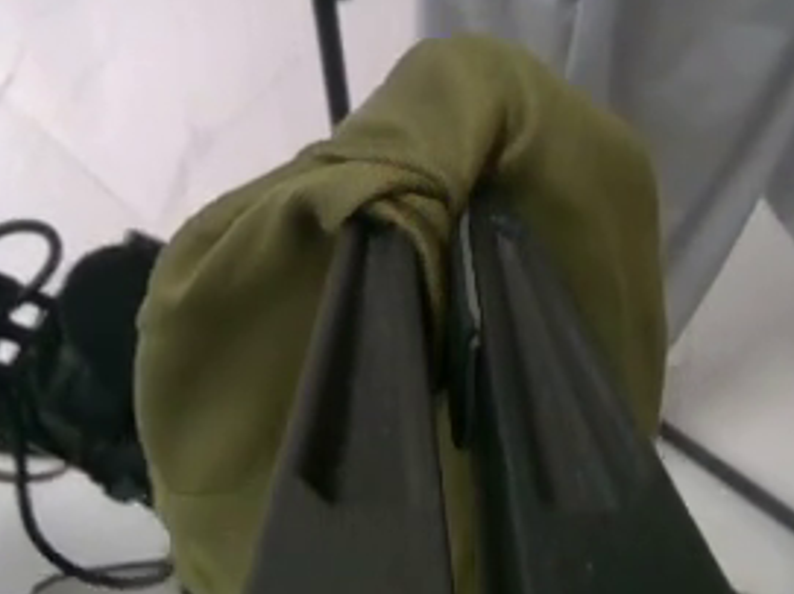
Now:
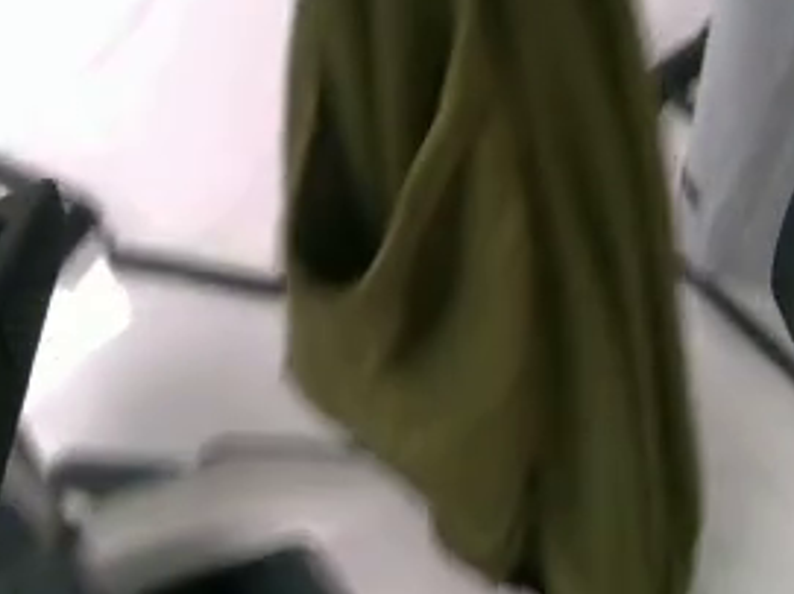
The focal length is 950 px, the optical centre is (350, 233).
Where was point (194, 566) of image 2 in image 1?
out of view
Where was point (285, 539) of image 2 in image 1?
out of view
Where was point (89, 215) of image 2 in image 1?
out of view
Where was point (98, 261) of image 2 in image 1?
out of view
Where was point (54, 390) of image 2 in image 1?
out of view
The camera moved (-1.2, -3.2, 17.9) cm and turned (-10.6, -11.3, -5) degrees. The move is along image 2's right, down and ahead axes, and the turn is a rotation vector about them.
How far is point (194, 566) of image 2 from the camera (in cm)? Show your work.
In image 1: out of view, so can't triangulate
Estimated depth ≈ 59.8 cm
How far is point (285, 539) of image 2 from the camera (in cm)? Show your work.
In image 1: out of view, so can't triangulate
Estimated depth ≈ 60.1 cm
